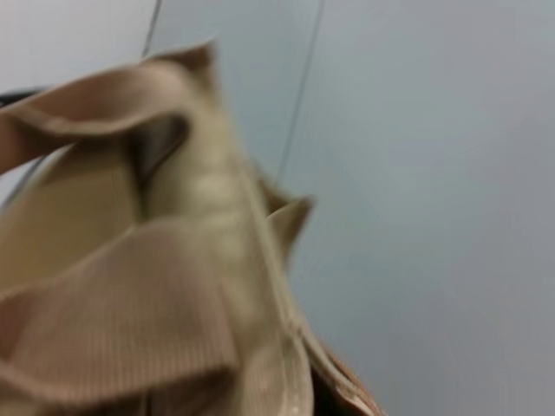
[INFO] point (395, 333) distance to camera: 56.4 centimeters
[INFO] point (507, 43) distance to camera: 55.4 centimeters
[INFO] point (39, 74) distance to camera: 83.4 centimeters
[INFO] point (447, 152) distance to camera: 57.0 centimeters
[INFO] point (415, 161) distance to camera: 59.0 centimeters
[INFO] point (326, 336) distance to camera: 60.8 centimeters
